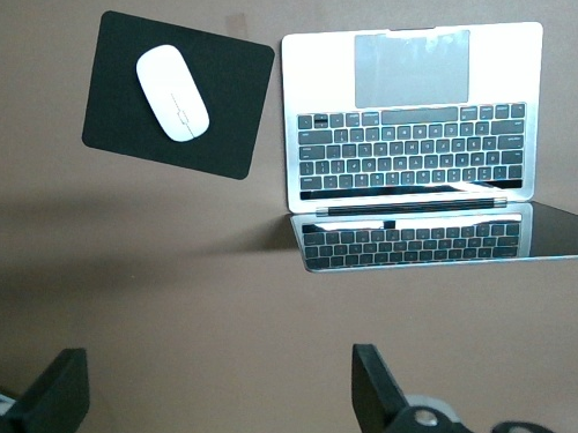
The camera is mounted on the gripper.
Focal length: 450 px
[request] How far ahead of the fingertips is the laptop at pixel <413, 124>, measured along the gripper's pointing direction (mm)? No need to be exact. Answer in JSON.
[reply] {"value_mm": 379}
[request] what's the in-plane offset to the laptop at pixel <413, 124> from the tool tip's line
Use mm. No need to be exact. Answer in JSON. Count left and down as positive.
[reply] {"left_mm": -203, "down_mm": -105}
